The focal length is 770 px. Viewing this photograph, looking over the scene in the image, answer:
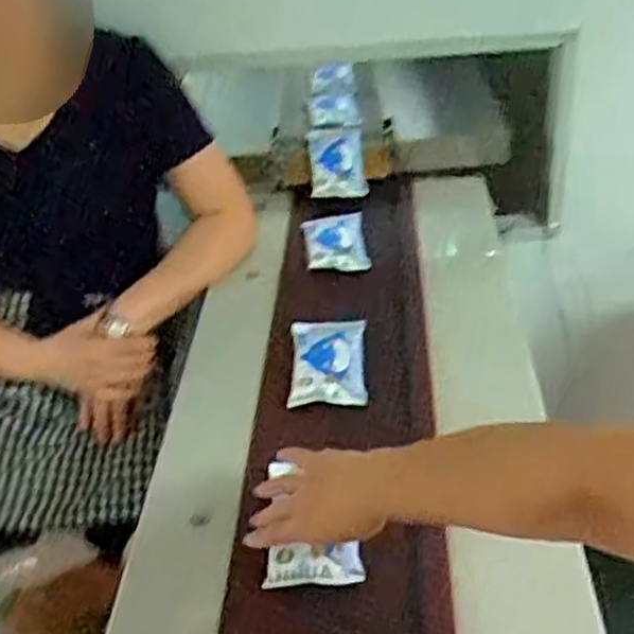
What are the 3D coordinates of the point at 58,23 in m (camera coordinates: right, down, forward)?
(-0.345, -0.394, 1.066)

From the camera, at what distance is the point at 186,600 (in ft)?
2.588

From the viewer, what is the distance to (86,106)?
100.6 cm

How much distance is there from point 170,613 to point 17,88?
0.805 m

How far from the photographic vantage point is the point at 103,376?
0.995 m

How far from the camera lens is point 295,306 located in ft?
3.599

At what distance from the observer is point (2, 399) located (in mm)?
1010

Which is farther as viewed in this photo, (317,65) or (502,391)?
(317,65)

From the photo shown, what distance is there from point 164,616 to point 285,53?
0.799 m

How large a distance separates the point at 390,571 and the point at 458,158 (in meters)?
0.703

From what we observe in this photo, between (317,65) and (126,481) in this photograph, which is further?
(317,65)

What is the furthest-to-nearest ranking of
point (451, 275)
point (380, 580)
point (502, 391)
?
point (451, 275) > point (502, 391) > point (380, 580)

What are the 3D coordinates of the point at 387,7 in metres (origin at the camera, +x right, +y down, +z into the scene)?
(0.090, -0.390, 0.973)

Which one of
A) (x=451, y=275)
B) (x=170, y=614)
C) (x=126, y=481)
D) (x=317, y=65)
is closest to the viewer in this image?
(x=170, y=614)

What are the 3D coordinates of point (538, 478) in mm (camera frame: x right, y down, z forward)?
(125, 91, 423)

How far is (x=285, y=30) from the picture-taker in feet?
3.737

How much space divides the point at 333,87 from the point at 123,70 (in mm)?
418

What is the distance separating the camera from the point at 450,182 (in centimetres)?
122.3

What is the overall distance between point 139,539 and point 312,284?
0.427m

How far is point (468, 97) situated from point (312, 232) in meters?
0.293

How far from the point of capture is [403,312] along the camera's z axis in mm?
1094

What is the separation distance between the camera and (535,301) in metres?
1.450

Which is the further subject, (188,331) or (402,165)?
(402,165)
